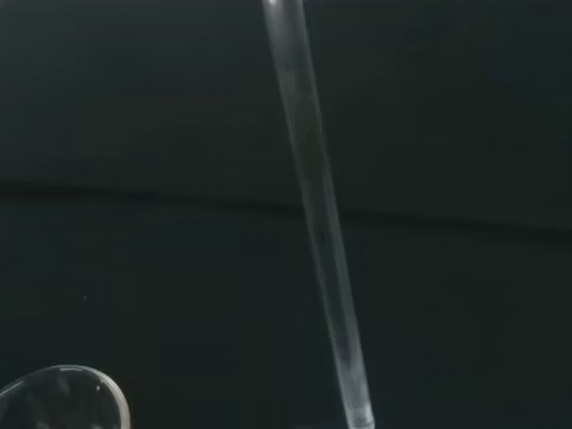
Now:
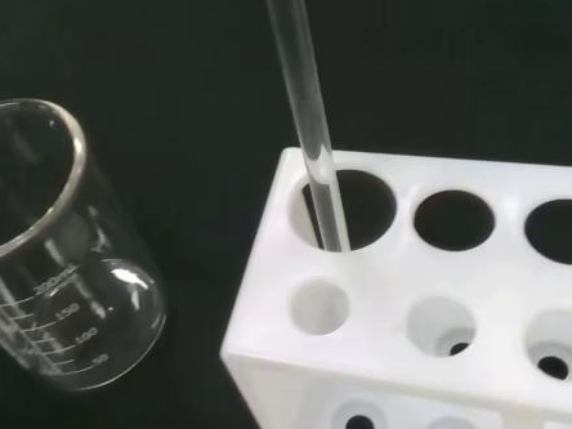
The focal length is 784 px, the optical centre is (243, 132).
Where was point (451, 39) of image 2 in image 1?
[419, 304]
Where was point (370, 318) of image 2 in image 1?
out of view
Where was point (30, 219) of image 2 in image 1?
out of view
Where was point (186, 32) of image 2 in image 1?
[190, 272]
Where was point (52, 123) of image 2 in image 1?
[98, 388]
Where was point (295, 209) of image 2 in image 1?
out of view
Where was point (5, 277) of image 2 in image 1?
out of view
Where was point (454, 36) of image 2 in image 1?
[421, 302]
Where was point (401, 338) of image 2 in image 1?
out of view
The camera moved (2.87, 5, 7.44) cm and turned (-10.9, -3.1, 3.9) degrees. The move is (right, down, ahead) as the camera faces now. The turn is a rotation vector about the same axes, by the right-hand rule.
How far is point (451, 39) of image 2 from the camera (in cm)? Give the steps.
In image 1: (419, 304)
Lens distortion: small
Corrected for the turn = (419, 304) rotated by (10.9, 3.1, -3.9) degrees = (466, 140)
Disparity in y = 140 − 39 = 101 px
Pixels from centre = 140 − 132 = 8 px
Depth = (focal length × move down − pixels from centre × move ahead) / disparity = (784 × 5 − 8 × 7.44) / 101 = (3920 − 59.52) / 101 = 3860.48 / 101 = 38.2 cm
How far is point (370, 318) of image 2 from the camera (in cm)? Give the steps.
In image 1: out of view, so can't triangulate
Depth by eye ≈ 19.9 cm
